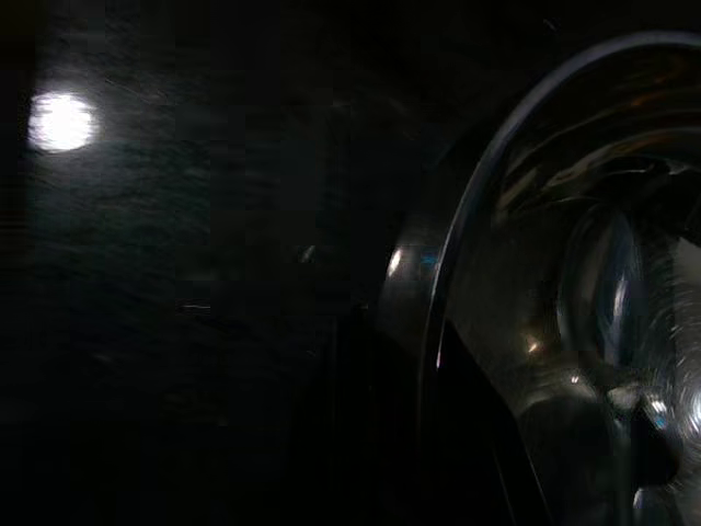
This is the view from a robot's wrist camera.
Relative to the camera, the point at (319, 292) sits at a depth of 16 centimeters.
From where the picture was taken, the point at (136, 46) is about 16 centimeters away.
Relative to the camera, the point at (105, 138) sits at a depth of 15 centimeters.
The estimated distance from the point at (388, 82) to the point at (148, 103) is 9 centimeters.
